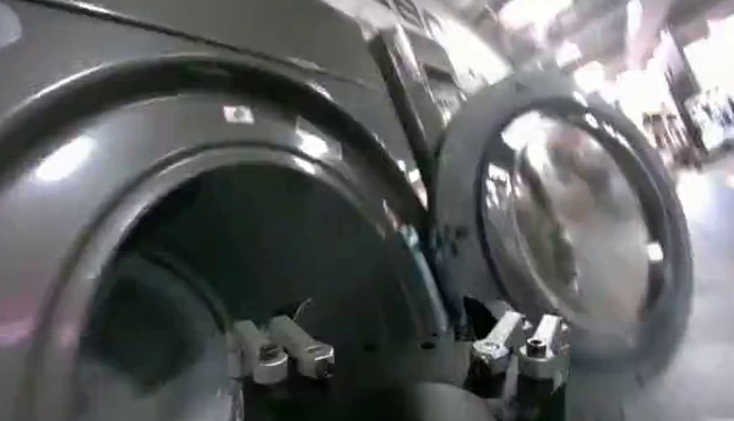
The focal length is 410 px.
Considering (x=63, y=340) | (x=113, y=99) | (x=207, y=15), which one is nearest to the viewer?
(x=63, y=340)

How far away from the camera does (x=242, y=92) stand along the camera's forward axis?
1.307 feet

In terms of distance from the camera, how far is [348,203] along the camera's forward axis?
449mm

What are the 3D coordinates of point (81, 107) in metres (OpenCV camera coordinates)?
(-0.201, -0.073, 0.288)

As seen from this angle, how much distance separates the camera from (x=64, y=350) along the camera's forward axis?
22.2cm

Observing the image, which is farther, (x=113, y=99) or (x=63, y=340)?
(x=113, y=99)

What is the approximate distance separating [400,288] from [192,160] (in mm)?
271

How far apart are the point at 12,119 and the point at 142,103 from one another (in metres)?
0.086

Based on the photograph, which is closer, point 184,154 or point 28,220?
point 28,220

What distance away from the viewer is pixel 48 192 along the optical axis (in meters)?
0.254

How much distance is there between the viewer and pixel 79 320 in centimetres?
23.1

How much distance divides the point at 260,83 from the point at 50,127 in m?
0.186

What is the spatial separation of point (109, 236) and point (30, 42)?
0.488 ft

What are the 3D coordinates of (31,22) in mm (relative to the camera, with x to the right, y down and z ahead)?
(-234, -131, 288)

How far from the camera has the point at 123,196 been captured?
0.929 feet

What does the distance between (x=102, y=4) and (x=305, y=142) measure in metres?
0.205

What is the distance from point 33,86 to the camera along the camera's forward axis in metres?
0.274

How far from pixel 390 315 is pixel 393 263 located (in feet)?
0.200

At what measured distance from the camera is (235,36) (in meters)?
0.446

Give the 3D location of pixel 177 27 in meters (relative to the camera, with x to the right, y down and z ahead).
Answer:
(-0.179, -0.173, 0.385)

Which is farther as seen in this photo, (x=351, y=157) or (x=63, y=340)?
(x=351, y=157)

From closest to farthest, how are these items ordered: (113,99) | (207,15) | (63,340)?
(63,340)
(113,99)
(207,15)

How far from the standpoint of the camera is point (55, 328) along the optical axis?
0.225 metres
